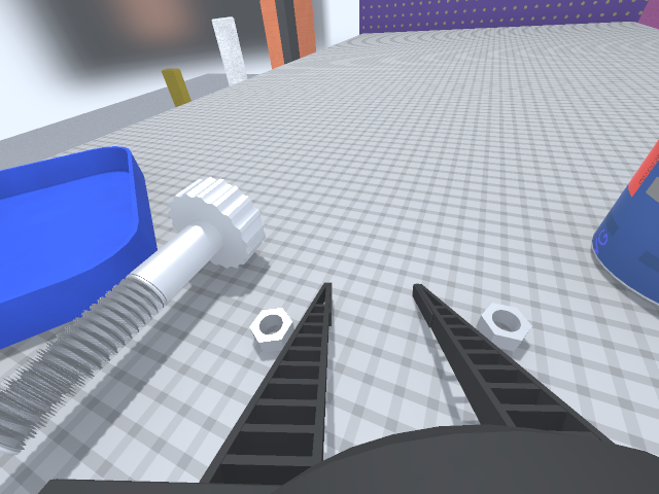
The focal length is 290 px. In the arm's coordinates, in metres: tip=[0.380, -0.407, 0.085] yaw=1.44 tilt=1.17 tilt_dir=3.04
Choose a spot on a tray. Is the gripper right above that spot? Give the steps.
Tray: at (68, 237)
Going straight down, the gripper lands at: (372, 295)
Offset right in the image ≈ -0.199 m
Offset up in the image ≈ 0.055 m
Image right, in the arm's axes = (cos(yaw), sin(yaw)) = (cos(1.44), sin(1.44)) = (0.130, 0.991)
Image up, in the arm's axes = (-sin(yaw), cos(yaw)) = (-0.991, 0.130)
Move = offset right × image right + offset up × image up = -0.199 × (0.130, 0.991) + 0.055 × (-0.991, 0.130) = (-0.080, -0.190) m
New position = tip + move = (0.380, -0.407) + (-0.080, -0.190) = (0.300, -0.597) m
Length of the move = √((-0.080)² + (-0.190)²) = 0.206 m
Lined up (within 0.02 m)? 0.206 ≥ 0.02, so no
